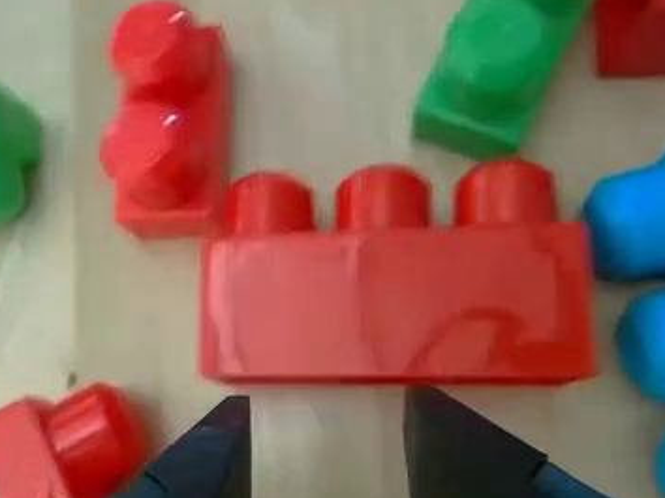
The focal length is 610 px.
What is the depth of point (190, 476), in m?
0.076
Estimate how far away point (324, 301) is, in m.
0.152
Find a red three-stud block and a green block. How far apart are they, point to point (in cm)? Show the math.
Red three-stud block: at (393, 299), depth ≈ 14.9 cm
Green block: at (519, 19), depth ≈ 14.7 cm
Difference in the image plane ≈ 7.5 cm
Depth difference = 14.9 − 14.7 = 0.2 cm
Straight-line distance = √(difference in the image plane² + depth difference²) = √(7.5² + 0.2²) = 7.5 cm
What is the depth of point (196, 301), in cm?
19.2
